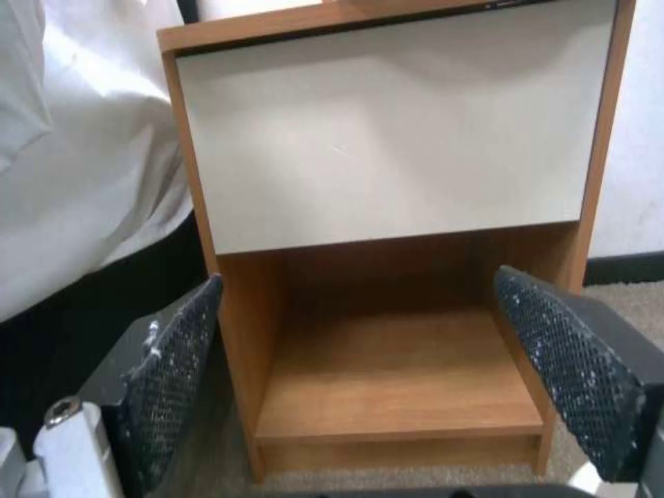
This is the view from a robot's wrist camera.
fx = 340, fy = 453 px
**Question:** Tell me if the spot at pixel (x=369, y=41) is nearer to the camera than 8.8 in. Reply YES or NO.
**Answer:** NO.

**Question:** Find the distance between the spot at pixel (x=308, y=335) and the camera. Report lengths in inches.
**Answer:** About 23.7 in.

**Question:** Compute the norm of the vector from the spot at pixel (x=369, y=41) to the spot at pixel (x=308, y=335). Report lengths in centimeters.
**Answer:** About 40.8 cm.

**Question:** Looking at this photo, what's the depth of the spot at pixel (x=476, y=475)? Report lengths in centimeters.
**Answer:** About 46.4 cm.

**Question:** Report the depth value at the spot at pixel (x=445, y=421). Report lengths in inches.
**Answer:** About 17.7 in.

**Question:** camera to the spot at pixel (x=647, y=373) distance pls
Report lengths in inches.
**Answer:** About 2.8 in.

